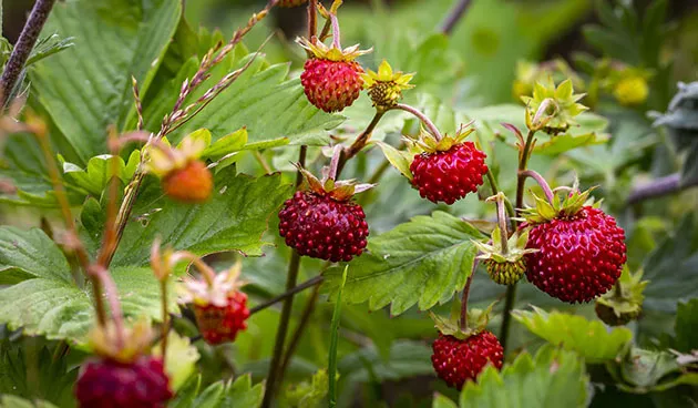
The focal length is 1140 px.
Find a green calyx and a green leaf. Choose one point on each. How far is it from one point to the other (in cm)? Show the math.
Green calyx: pixel (332, 185), depth ≈ 16.1 cm
Green leaf: pixel (253, 105), depth ≈ 17.7 cm
Gap in the image plane ≈ 1.8 cm
Depth gap = 17.7 - 16.1 = 1.6 cm
Distance = √(gap in the image plane² + depth gap²) = √(1.8² + 1.6²) = 2.4 cm
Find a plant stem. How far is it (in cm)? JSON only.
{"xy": [520, 204], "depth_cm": 17.4}
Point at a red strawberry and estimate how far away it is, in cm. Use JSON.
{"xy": [575, 252], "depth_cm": 15.6}
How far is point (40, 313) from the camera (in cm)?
14.7
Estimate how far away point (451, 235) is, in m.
0.172
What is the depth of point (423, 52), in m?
0.224
